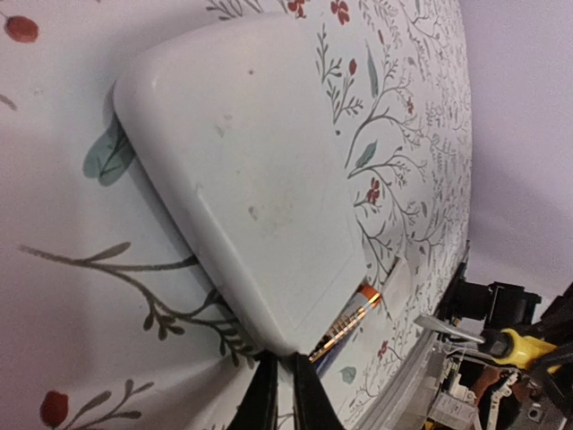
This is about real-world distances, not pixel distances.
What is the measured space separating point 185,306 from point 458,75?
49.6 cm

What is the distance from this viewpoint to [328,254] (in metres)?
0.09

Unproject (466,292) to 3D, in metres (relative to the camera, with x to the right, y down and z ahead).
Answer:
(0.307, 0.136, 0.440)

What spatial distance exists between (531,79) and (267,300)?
706 mm

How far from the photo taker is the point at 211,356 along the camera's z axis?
8.6 centimetres

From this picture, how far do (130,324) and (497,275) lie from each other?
78.5 centimetres

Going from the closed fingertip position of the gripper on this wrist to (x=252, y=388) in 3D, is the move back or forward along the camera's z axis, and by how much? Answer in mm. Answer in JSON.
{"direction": "back", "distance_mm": 22}

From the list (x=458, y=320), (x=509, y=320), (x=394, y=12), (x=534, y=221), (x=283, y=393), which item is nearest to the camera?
(x=283, y=393)

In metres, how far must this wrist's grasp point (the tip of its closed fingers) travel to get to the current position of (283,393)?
0.04

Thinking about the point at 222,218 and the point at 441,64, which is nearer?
the point at 222,218

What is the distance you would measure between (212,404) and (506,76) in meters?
0.72

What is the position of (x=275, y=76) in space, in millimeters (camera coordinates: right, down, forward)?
(-2, -32, 68)

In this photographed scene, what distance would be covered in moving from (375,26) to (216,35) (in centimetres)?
13.8

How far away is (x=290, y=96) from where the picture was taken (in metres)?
0.07

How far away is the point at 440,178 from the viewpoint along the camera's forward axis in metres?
0.29

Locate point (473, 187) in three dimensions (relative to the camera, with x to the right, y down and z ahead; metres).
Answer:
(0.411, -0.052, 0.578)

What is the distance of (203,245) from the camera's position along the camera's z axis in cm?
6.4

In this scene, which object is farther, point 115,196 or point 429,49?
point 429,49

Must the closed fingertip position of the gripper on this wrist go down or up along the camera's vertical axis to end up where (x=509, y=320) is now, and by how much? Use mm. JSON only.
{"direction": "down", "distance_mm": 118}

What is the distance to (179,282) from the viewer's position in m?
0.08

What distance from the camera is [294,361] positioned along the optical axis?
8.9cm

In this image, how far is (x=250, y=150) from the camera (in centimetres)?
6.6

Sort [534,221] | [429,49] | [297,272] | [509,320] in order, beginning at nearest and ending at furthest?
[297,272] < [429,49] < [509,320] < [534,221]

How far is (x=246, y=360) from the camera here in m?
0.10

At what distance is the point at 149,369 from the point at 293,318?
0.04m

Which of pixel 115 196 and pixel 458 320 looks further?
pixel 458 320

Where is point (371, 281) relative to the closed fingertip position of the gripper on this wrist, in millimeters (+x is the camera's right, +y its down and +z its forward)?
(51, -11, 78)
